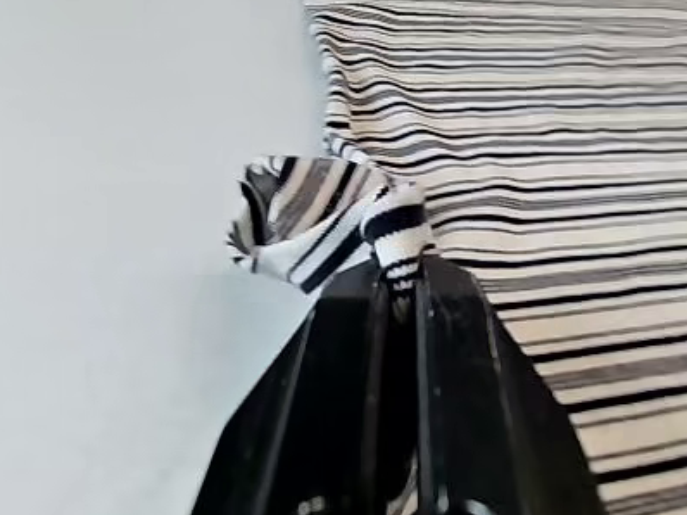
[request] distance the spot at (202, 310) and the spot at (6, 362)
Use cm. Spell it out.
[reply] five centimetres
[request] how far away is the spot at (554, 56) from the camera in this shot
Use cm. Spell it out.
[reply] twenty-eight centimetres
[request] Is the spot at (408, 31) farther from the camera than the spot at (202, 310)? Return a boolean.
[reply] true
